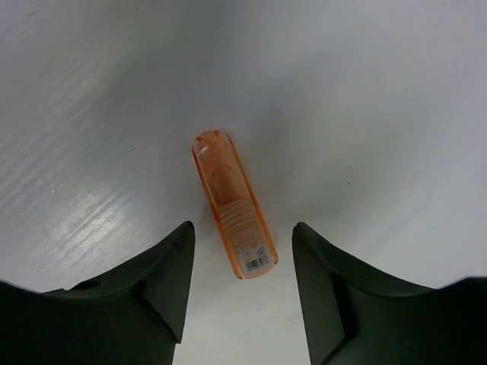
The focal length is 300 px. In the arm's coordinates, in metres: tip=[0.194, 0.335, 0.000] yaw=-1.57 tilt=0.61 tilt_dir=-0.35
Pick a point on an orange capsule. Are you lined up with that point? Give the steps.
Orange capsule: at (232, 206)
Spot straight below the gripper: (240, 223)
Error right in the image ≈ -0.004 m
Error up in the image ≈ 0.009 m
Image right, in the arm's axes = (cos(yaw), sin(yaw)) = (cos(-1.57), sin(-1.57)) = (0.001, -1.000)
Image up, in the arm's axes = (-sin(yaw), cos(yaw)) = (1.000, 0.001)
Move = error right × image right + error up × image up = -0.004 × (0.001, -1.000) + 0.009 × (1.000, 0.001) = (0.009, 0.004) m
Goal = tip + move = (0.194, 0.335) + (0.009, 0.004) = (0.203, 0.339) m
Distance to move = √(0.009² + 0.004²) = 0.010 m
Lined up (within 0.02 m)? 0.010 < 0.02, so yes
